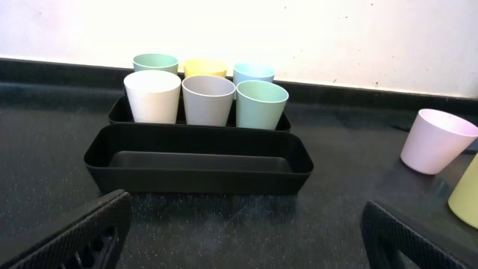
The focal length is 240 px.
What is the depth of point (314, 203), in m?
0.296
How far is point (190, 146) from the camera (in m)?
0.336
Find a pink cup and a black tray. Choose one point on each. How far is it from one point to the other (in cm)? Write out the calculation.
Pink cup: pixel (436, 140), depth ~ 34.0 cm
Black tray: pixel (199, 161), depth ~ 33.2 cm
Difference across the image ~ 33.6 cm
Depth difference = 34.0 - 33.2 = 0.8 cm
Total distance = sqrt(difference across the image**2 + depth difference**2) = sqrt(33.6**2 + 0.8**2) = 33.6 cm
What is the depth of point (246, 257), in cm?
23.0
